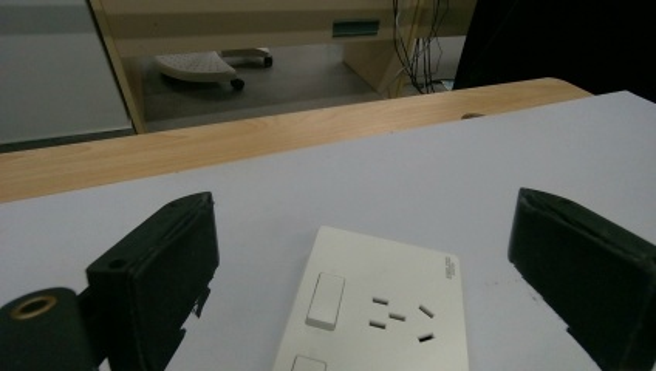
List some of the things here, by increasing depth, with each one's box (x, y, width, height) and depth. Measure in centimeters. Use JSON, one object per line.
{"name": "white wall socket", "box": [274, 227, 195, 144], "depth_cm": 16.6}
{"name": "black cable", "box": [424, 0, 26, 93], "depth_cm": 148.9}
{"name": "black cable", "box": [393, 0, 25, 88], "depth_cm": 152.3}

